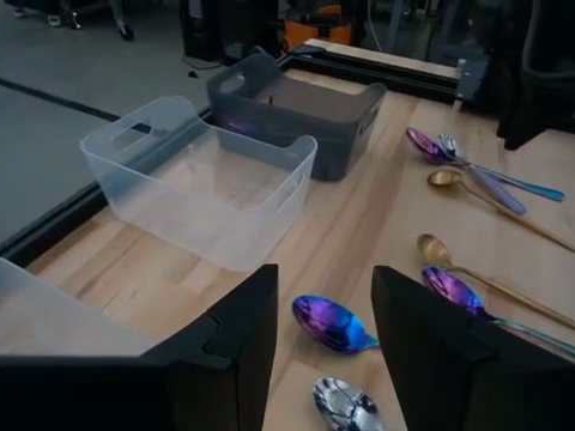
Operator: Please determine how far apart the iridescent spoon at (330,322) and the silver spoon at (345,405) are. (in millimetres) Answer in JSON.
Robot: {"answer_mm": 59}
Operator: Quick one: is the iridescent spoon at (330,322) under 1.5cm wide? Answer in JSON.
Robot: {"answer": false}
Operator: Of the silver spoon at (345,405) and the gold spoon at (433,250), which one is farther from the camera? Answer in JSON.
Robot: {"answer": "gold spoon"}
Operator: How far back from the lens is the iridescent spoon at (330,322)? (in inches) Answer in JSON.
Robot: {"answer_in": 11.5}
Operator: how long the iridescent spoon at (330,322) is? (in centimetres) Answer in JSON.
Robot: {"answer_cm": 6.8}
